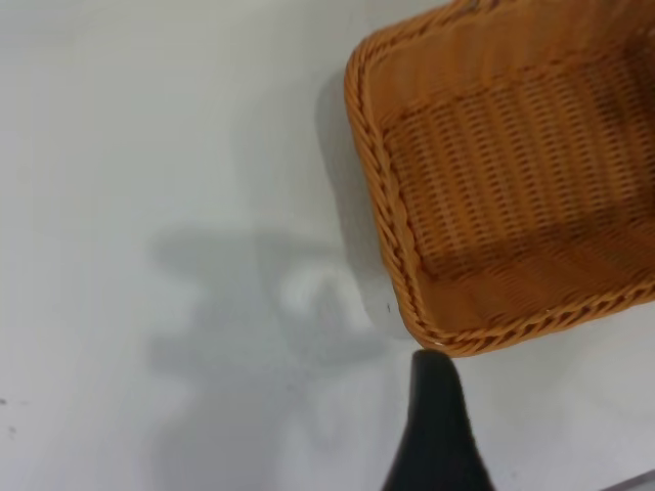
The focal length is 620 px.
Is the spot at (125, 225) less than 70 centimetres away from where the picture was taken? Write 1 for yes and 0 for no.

1

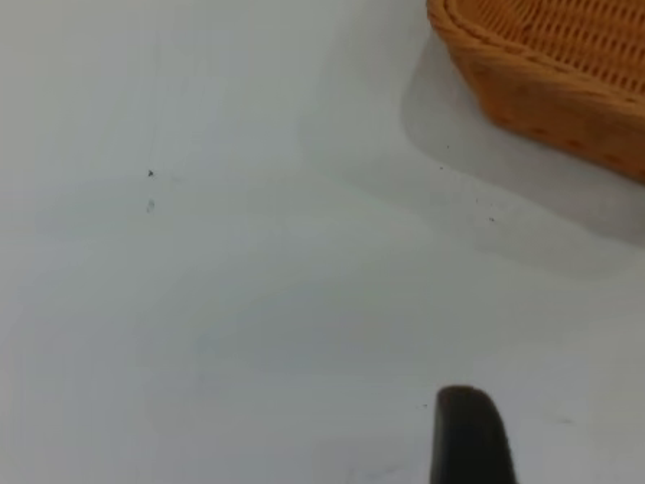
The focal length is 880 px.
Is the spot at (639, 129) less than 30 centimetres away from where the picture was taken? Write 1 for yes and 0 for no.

0

